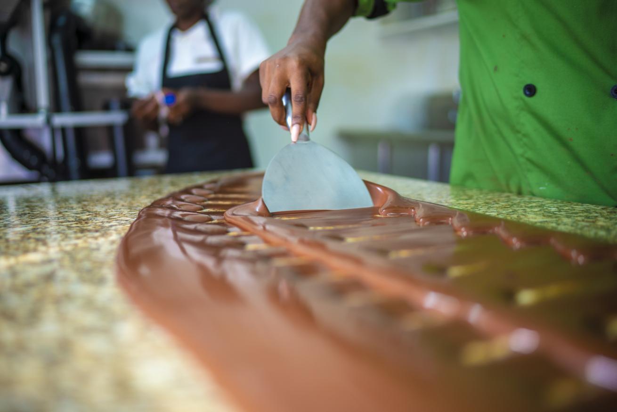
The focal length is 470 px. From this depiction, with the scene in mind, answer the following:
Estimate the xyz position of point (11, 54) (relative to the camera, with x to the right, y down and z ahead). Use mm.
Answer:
(-1748, -891, 2754)

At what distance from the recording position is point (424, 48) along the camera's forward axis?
14.0 ft

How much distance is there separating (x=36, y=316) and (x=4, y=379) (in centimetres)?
12

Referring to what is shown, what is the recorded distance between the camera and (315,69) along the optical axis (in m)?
1.04

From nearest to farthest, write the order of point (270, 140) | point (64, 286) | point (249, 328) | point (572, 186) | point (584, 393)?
point (584, 393)
point (249, 328)
point (64, 286)
point (572, 186)
point (270, 140)

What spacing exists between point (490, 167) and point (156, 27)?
2.88 m

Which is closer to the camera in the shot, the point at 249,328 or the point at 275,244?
the point at 249,328

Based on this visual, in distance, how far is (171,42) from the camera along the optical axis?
2432 millimetres

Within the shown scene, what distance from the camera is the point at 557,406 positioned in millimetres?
308

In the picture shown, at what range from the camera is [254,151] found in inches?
149

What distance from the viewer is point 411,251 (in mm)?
619

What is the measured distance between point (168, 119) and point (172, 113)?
3.0 inches

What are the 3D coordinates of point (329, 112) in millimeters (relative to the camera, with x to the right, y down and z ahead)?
(190, -844, 4246)

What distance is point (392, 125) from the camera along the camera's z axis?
14.9 ft

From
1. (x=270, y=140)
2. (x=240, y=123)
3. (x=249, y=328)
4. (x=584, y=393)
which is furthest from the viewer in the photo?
(x=270, y=140)

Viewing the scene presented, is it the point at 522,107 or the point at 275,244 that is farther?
the point at 522,107

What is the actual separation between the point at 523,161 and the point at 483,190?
13 cm

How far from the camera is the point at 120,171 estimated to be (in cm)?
286

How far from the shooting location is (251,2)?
12.2ft

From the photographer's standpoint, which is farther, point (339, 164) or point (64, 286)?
point (339, 164)

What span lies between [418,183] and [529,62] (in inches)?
17.1

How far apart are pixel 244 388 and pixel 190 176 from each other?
135 centimetres

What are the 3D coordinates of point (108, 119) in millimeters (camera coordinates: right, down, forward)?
(-1172, -503, 2736)
